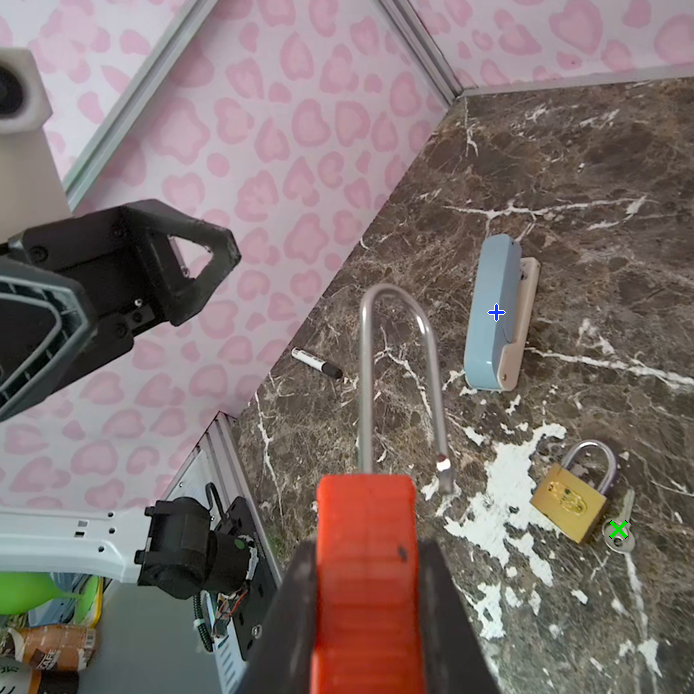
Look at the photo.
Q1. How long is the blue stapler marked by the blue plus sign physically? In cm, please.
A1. 14.8 centimeters.

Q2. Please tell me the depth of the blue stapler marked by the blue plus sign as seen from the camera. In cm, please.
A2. Its depth is about 42.2 centimeters.

